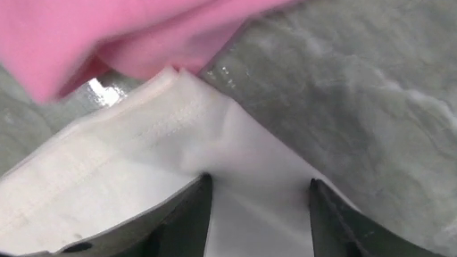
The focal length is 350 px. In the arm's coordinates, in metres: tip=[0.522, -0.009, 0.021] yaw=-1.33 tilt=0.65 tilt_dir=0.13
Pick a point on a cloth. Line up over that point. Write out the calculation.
Cloth: pixel (87, 1)
Going straight down, the gripper lands at: (259, 183)
Gap right in the image: about -0.049 m
Gap up in the image: about 0.068 m
Image right, in the arm's axes = (cos(yaw), sin(yaw)) = (cos(-1.33), sin(-1.33)) = (0.238, -0.971)
Image up, in the arm's axes = (-sin(yaw), cos(yaw)) = (0.971, 0.238)
Move = gap right * image right + gap up * image up = -0.049 * (0.238, -0.971) + 0.068 * (0.971, 0.238) = (0.054, 0.064) m
Target = tip + move = (0.522, -0.009) + (0.054, 0.064) = (0.576, 0.055) m
Length of the move = sqrt(0.054^2 + 0.064^2) = 0.084 m
Lined up before moving (within 0.02 m)? 0.084 >= 0.02, so no
